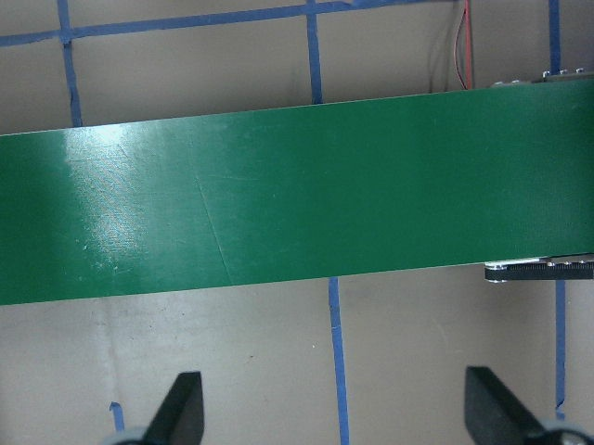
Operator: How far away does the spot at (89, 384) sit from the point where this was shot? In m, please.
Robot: 0.468 meters
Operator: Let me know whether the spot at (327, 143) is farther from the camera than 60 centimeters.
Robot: No
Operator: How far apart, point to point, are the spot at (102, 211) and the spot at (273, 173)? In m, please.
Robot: 0.149 meters
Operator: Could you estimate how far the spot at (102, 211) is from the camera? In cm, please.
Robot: 36.8 centimeters
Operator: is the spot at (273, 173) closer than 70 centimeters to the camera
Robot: Yes
